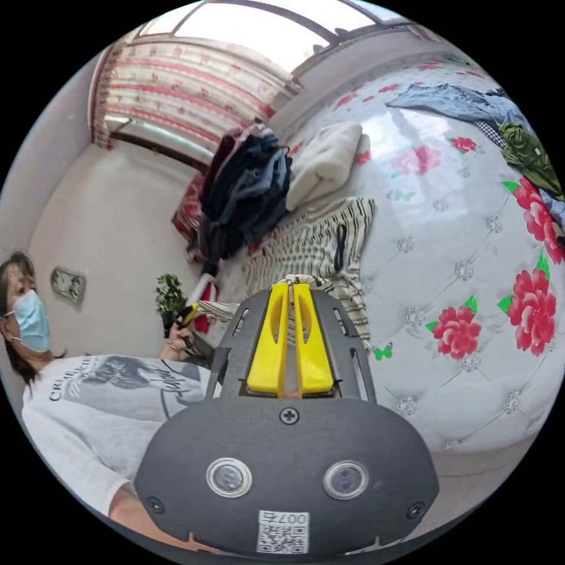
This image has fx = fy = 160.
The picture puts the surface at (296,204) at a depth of 638 millimetres.
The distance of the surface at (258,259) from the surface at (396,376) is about 722 millimetres.
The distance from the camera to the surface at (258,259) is 803 millimetres.
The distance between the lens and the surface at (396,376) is 228 millimetres.
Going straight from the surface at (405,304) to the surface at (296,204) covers 558 millimetres.
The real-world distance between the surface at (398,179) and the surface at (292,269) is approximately 423 millimetres.
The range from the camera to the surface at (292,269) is 526 millimetres.
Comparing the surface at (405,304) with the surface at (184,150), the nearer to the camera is the surface at (405,304).
